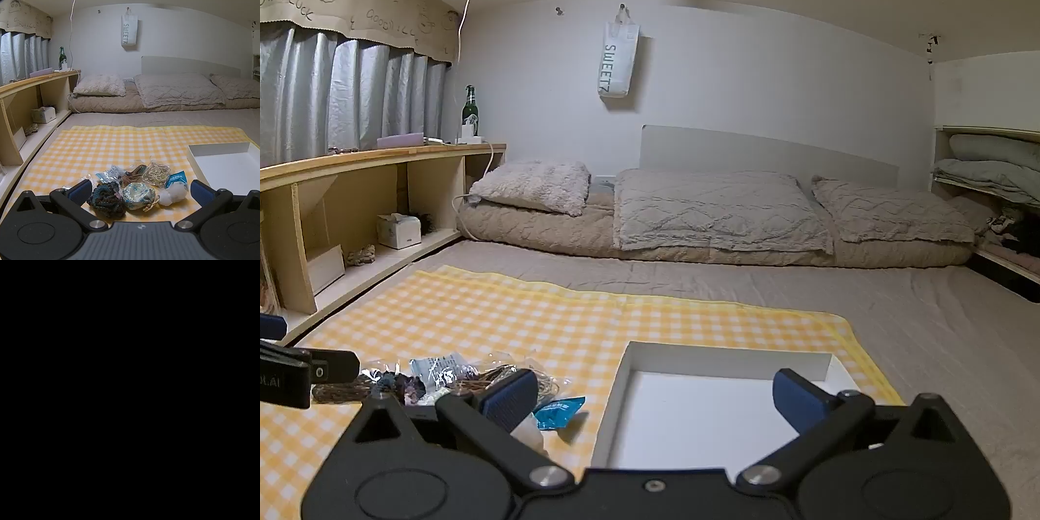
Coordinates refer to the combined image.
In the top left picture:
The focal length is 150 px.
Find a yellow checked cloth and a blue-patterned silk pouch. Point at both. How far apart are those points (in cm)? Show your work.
Yellow checked cloth: at (101, 152), depth: about 55.6 cm
Blue-patterned silk pouch: at (138, 196), depth: about 31.3 cm
Difference across the image: about 16.8 cm
Depth difference = 55.6 - 31.3 = 24.3 cm
Straight-line distance = sqrt(difference across the image^2 + depth difference^2) = sqrt(16.8^2 + 24.3^2) = 29.5 cm
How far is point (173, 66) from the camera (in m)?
1.229
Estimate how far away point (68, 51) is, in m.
1.039
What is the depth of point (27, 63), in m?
0.732
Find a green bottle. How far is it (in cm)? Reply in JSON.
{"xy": [62, 59], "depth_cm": 100.4}
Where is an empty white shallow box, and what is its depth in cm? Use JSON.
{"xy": [235, 170], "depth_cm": 44.4}
